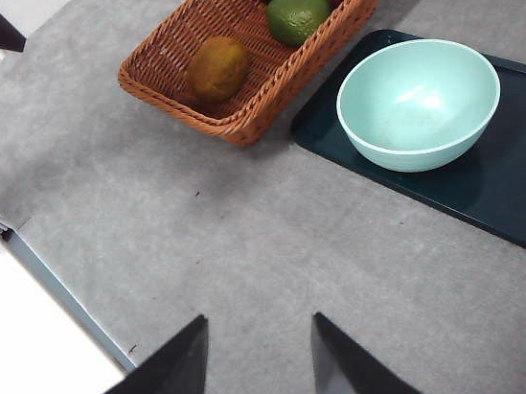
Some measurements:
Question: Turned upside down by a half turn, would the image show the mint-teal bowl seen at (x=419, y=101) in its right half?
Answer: No

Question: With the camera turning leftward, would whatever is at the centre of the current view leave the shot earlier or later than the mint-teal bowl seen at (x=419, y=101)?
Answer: Later

